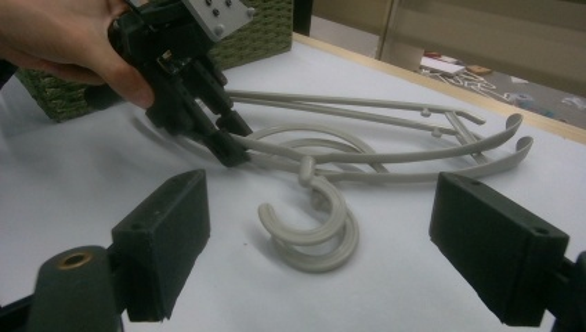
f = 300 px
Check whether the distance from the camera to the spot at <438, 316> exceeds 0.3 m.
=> no
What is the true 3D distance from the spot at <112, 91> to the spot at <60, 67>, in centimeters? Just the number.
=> 4
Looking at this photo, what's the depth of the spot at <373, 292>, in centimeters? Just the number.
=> 20
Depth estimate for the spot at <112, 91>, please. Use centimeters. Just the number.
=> 26
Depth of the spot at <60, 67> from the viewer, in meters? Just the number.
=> 0.23
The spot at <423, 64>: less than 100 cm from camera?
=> no
